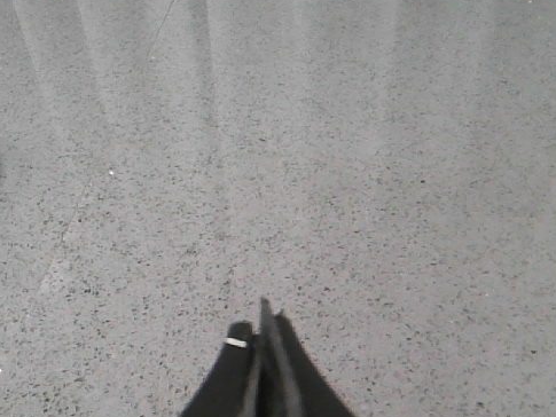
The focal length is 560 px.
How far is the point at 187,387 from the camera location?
0.878 feet

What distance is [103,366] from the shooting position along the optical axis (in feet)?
0.909

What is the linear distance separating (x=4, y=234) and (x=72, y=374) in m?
0.128

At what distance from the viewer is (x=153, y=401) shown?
262mm

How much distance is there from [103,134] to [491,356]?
0.324 m

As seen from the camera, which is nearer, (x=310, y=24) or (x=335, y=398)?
(x=335, y=398)

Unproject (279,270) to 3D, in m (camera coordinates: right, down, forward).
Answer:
(0.001, 0.036, 0.328)

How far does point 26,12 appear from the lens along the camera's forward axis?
2.209 ft

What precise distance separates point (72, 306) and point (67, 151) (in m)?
0.165

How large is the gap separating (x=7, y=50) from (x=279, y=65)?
0.287 m

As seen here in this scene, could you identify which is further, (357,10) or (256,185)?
(357,10)

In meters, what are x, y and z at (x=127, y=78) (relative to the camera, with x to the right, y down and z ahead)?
(-0.142, -0.123, 0.529)

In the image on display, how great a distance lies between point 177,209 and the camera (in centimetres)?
37.3

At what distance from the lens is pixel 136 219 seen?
366mm

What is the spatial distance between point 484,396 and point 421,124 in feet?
0.804

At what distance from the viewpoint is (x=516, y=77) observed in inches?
20.26

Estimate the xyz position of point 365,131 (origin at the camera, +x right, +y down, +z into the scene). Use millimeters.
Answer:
(68, -61, 448)

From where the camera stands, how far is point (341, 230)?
1.166 feet

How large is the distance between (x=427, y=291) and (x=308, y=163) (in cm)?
13.9

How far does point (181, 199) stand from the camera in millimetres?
381

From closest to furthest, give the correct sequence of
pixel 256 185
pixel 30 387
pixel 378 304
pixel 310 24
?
pixel 30 387, pixel 378 304, pixel 256 185, pixel 310 24

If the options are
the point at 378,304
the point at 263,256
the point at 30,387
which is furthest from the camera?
the point at 263,256

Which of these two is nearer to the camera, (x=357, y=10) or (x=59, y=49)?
(x=59, y=49)
